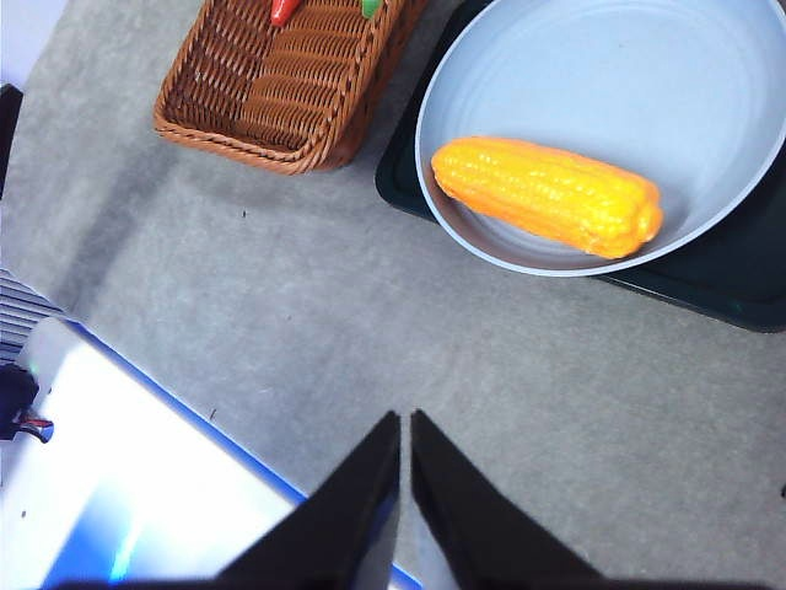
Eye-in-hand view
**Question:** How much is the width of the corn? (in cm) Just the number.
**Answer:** 4.5

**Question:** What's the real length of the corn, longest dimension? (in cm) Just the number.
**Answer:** 13.4

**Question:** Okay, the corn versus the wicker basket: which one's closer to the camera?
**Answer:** corn

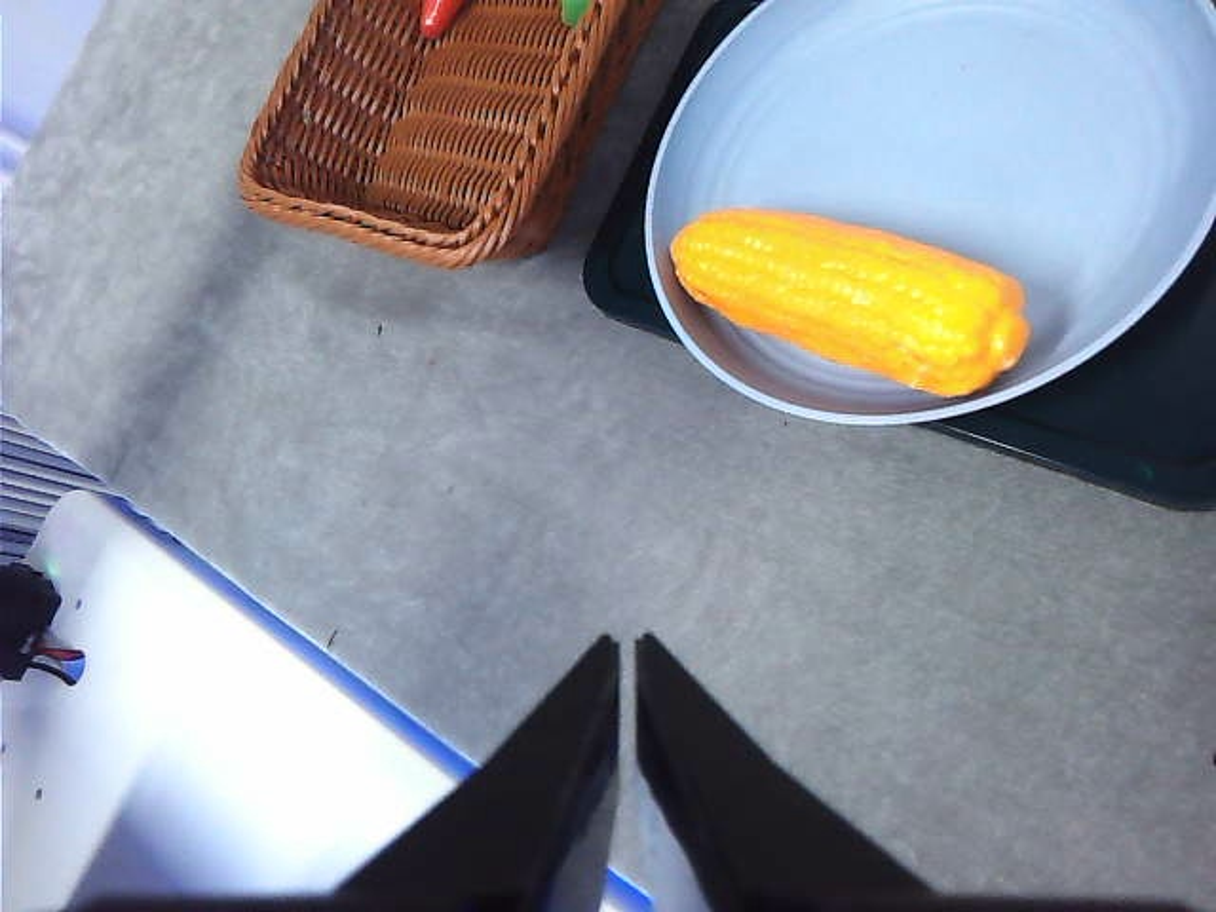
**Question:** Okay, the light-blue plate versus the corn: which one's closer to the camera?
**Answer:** corn

